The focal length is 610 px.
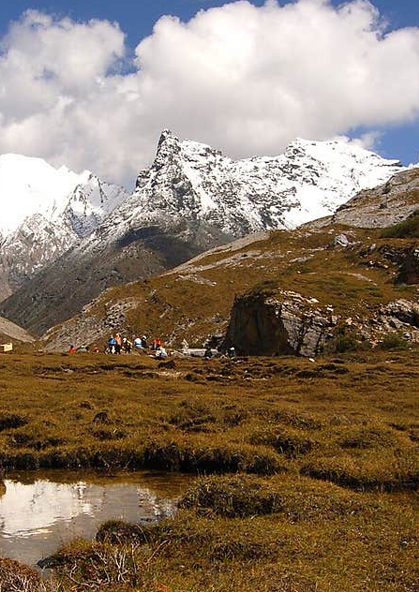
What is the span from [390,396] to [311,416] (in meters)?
11.3

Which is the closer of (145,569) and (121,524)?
(145,569)

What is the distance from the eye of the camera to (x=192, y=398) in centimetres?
3649

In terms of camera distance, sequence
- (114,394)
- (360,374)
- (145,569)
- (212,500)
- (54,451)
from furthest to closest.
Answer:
(360,374) → (114,394) → (54,451) → (212,500) → (145,569)

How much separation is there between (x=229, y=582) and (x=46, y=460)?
52.7 ft

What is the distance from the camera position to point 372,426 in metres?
28.1

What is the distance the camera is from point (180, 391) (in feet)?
143

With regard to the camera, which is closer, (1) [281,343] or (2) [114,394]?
(2) [114,394]

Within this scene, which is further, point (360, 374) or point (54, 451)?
point (360, 374)

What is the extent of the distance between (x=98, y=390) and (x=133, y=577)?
30.2 meters

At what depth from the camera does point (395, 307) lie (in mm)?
82336

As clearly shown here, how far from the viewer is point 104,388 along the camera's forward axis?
140 feet

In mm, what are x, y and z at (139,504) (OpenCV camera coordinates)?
(-2550, 7674, 21322)

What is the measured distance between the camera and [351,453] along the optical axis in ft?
80.8

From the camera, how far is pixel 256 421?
2998cm

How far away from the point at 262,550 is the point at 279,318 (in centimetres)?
6776

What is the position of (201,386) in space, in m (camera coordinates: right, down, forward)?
(-0.72, 7.27, 47.45)

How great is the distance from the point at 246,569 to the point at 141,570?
2314 mm

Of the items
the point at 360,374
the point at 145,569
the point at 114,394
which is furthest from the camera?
the point at 360,374

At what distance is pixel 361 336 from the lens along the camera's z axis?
77269 mm

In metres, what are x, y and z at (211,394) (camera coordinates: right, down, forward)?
(0.07, 6.90, 41.28)

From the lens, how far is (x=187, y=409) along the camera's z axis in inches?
1313

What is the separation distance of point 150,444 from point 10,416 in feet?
27.9
